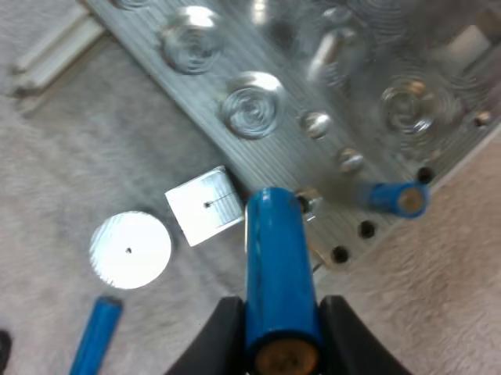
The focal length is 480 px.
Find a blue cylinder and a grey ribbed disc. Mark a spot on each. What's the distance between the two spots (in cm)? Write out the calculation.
Blue cylinder: at (103, 322), depth ≈ 31.8 cm
Grey ribbed disc: at (129, 251), depth ≈ 30.6 cm
Offset in the image plane ≈ 5.2 cm
Depth offset = 31.8 - 30.6 = 1.2 cm
Distance = sqrt(offset in the image plane^2 + depth offset^2) = sqrt(5.2^2 + 1.2^2) = 5.3 cm
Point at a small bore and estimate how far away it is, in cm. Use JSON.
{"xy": [340, 254], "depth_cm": 28.2}
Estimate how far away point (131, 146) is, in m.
0.33
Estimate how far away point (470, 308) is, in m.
0.34
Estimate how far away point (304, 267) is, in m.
0.11
